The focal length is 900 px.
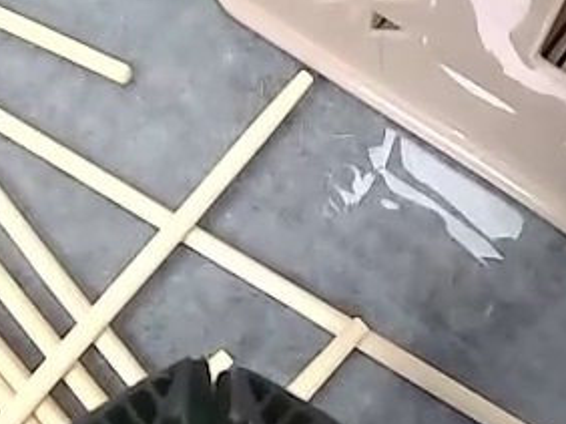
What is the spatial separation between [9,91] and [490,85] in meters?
0.130

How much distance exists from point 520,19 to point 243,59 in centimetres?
9.3

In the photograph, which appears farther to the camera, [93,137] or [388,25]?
[93,137]

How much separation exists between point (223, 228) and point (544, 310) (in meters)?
0.084

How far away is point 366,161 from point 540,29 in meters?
0.073

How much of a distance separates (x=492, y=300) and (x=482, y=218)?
2.2cm

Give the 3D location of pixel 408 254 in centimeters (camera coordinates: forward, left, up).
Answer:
(23.2, -3.2, -1.1)

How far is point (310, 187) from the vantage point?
9.39 inches

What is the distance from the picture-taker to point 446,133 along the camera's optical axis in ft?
0.771

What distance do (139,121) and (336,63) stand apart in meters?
0.055

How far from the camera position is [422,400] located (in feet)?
0.719

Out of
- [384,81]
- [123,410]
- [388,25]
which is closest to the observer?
[123,410]

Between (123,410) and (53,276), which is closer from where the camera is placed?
(123,410)

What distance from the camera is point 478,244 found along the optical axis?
233 millimetres

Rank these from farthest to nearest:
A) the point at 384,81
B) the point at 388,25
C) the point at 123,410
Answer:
1. the point at 384,81
2. the point at 388,25
3. the point at 123,410

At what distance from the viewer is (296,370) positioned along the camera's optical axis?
0.222m

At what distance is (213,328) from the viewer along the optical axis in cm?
22.6

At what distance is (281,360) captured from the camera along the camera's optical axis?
223 mm

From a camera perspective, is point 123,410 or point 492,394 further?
point 492,394

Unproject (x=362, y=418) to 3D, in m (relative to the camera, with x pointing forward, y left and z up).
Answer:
(0.218, -0.019, -0.050)

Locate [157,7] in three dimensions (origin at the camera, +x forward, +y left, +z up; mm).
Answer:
(258, 35, 58)

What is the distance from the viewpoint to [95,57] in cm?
24.7

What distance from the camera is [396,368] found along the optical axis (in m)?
0.220
